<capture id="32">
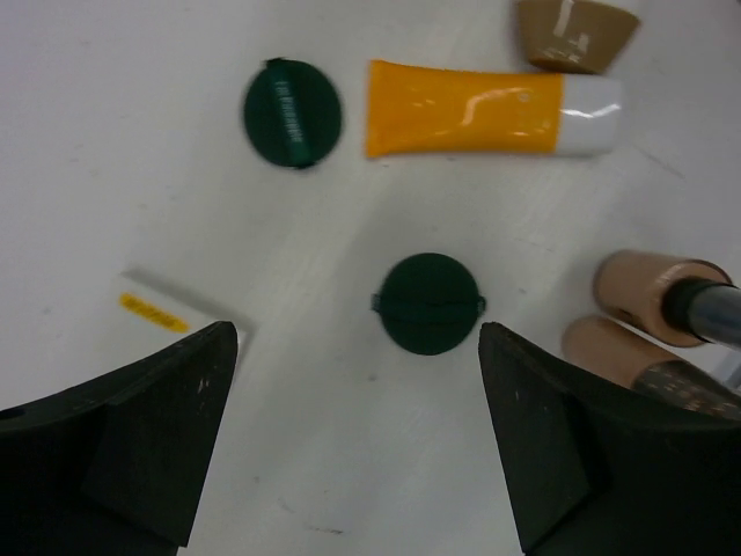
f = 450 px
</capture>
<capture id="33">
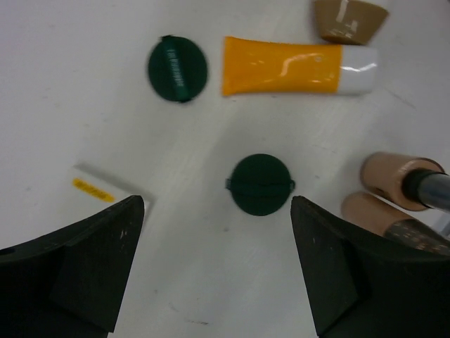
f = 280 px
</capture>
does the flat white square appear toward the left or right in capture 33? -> left
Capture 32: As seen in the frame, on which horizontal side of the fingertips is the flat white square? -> left
